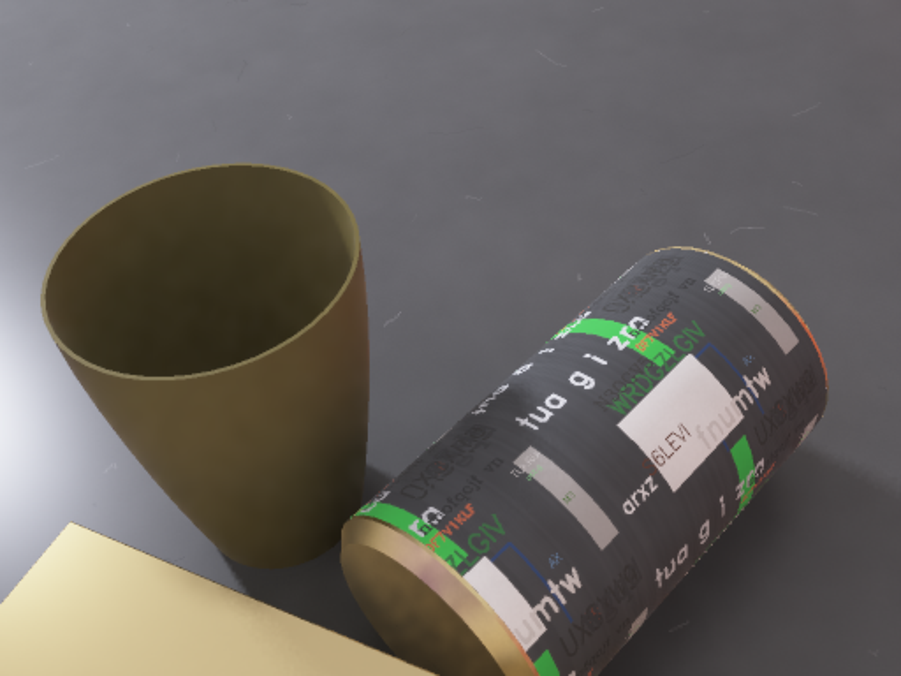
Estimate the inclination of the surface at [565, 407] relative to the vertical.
87°
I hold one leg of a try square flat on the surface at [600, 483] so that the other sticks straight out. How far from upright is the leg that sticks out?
30°
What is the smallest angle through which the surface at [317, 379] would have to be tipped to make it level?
85°
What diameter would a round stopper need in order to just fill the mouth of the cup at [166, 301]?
2.9 inches
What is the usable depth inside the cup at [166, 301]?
3.6 inches
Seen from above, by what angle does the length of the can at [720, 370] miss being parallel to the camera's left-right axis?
47°
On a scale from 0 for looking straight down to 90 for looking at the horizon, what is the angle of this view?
45°
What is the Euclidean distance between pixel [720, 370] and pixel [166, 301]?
5.9 inches
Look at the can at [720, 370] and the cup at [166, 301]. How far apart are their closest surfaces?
0.6 inches
